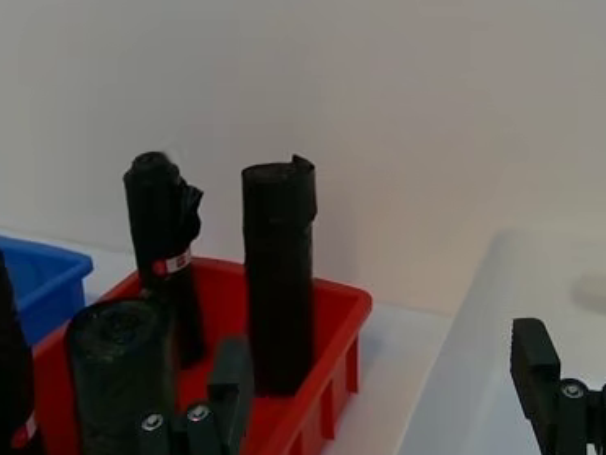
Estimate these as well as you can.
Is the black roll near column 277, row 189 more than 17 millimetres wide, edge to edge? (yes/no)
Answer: yes
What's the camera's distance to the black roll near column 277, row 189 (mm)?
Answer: 396
